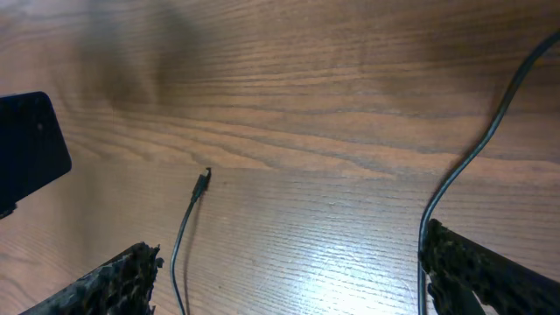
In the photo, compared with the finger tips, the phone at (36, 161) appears higher.
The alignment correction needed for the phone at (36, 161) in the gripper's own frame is 7 in left and 1 in down.
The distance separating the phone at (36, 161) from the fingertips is 9 in.
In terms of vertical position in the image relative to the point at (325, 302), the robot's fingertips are further up.
